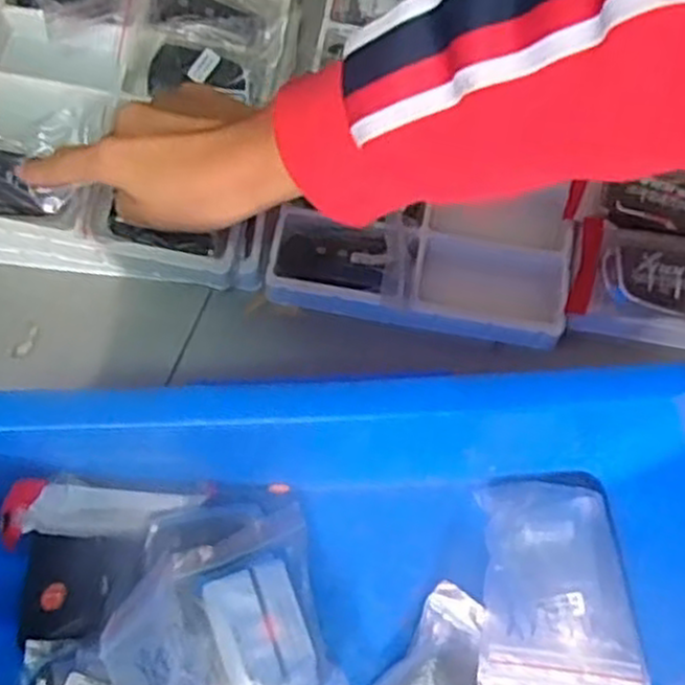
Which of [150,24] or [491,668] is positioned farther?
[150,24]

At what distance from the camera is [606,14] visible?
0.733 ft

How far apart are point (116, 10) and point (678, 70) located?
0.356m

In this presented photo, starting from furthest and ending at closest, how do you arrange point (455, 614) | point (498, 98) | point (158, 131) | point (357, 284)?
point (357, 284), point (455, 614), point (158, 131), point (498, 98)

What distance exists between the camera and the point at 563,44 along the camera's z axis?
0.791 feet

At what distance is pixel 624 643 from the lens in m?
0.387

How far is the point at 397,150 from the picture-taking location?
11.82 inches

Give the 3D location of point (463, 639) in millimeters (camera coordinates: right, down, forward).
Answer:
(59, 146, 404)

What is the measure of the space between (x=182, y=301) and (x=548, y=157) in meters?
0.261

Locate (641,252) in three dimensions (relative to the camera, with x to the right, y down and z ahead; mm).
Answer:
(165, -50, 454)

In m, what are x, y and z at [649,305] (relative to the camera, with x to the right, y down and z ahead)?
(0.169, -0.020, 0.451)

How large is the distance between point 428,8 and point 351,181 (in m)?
0.075

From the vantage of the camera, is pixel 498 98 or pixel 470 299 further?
pixel 470 299

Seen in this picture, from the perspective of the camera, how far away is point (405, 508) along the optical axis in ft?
1.438

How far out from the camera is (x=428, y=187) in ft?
1.034

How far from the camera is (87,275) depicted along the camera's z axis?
0.488m

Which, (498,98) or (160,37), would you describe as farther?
(160,37)

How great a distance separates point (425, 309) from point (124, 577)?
215 millimetres

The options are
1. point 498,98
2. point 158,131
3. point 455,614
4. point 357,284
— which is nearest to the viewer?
point 498,98

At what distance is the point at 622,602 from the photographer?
0.398 meters

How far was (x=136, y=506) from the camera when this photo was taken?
393 millimetres

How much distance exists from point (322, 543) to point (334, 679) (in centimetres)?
6.6

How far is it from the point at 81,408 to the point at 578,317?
0.293 metres
